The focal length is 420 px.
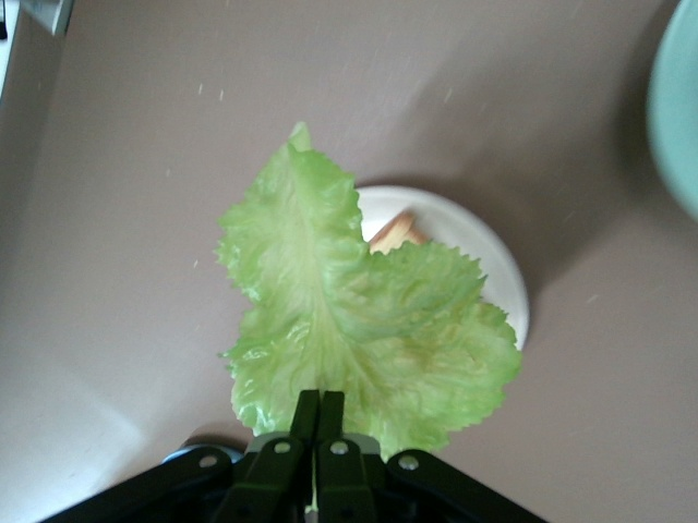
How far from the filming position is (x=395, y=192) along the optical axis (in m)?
0.285

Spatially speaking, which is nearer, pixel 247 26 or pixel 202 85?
pixel 247 26

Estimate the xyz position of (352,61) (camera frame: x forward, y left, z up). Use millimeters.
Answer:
(285, -1, 137)

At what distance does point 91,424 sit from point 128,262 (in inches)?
12.10

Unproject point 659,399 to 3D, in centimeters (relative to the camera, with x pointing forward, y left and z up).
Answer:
(31.3, -23.0, -10.2)

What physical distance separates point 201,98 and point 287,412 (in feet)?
0.898

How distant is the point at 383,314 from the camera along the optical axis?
0.522ft

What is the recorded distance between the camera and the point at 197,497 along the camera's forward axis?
10.1 centimetres

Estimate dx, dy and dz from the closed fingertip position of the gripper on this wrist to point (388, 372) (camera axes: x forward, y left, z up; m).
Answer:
(-0.006, -0.025, 0.019)

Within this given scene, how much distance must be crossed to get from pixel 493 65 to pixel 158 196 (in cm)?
30.0

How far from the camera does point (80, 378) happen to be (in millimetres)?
551

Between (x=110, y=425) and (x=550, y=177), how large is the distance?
615mm

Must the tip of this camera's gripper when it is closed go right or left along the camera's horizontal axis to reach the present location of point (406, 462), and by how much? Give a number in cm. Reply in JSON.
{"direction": "right", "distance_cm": 2.5}

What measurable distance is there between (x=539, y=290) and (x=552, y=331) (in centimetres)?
3.6

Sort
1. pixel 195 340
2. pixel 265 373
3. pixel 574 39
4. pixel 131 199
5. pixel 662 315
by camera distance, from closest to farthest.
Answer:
1. pixel 265 373
2. pixel 574 39
3. pixel 662 315
4. pixel 131 199
5. pixel 195 340

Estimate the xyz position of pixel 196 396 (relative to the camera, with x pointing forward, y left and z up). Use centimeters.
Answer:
(48.7, 17.9, -15.4)

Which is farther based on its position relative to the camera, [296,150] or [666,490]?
[666,490]

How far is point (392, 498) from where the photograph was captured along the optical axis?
106 mm

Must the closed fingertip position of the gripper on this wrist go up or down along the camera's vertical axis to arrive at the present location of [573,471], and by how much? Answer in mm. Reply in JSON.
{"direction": "down", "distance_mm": 121}

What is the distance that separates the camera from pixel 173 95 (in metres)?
0.339

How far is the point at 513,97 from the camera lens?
263mm

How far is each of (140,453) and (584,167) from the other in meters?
0.631

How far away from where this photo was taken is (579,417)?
1.117 feet

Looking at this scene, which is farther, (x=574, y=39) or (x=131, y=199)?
(x=131, y=199)

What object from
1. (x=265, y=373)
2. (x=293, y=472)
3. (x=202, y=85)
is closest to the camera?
(x=293, y=472)

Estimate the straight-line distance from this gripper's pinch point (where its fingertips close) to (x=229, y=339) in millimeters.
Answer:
292

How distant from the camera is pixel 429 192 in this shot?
30.4cm
